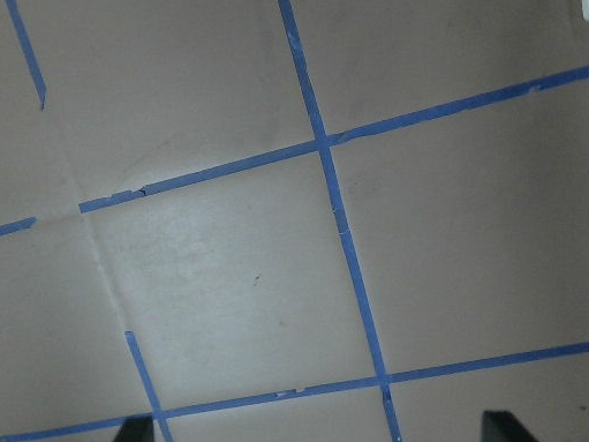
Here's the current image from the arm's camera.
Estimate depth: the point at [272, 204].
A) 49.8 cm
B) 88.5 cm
A) 49.8 cm
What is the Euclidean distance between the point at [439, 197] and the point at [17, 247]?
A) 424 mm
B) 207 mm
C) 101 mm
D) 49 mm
A) 424 mm
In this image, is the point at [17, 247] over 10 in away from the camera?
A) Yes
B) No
A) Yes
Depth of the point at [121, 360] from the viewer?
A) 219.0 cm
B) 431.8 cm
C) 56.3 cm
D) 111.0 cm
C) 56.3 cm
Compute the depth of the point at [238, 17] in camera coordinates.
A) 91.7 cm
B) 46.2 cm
B) 46.2 cm
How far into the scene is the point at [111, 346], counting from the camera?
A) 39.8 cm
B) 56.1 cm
B) 56.1 cm
